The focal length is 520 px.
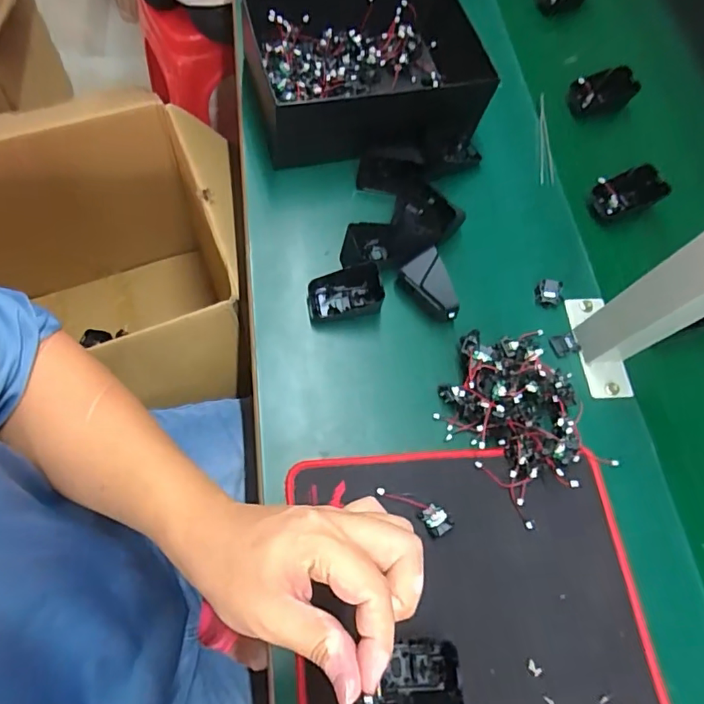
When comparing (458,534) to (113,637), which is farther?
(458,534)

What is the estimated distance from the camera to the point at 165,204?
88.4cm

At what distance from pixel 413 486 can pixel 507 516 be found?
0.261ft

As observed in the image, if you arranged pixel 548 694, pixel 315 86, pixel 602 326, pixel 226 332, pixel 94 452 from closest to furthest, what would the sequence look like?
1. pixel 94 452
2. pixel 548 694
3. pixel 602 326
4. pixel 315 86
5. pixel 226 332

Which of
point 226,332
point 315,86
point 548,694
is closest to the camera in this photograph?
point 548,694

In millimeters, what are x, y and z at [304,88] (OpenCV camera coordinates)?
(-50, -279, 531)

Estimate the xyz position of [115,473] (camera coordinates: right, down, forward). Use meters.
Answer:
(-0.155, 0.079, 0.333)

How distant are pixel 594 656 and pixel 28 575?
394 millimetres

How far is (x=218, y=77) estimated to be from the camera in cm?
96.7

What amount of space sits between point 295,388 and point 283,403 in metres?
0.016

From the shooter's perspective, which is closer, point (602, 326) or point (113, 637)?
point (113, 637)

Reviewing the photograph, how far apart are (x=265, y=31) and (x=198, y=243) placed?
539 mm

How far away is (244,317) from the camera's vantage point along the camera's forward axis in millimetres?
635

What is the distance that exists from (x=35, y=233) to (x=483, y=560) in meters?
0.846

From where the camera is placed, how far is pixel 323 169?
54.6cm

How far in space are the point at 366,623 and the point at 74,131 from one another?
723mm

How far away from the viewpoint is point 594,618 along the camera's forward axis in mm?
429

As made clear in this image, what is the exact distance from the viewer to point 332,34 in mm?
567

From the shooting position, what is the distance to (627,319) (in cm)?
44.0

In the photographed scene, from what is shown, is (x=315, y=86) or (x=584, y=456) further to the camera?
(x=315, y=86)

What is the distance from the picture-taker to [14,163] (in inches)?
27.56

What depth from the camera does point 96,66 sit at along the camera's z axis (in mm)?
1286

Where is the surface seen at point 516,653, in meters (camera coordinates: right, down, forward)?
(0.121, 0.224, 0.419)
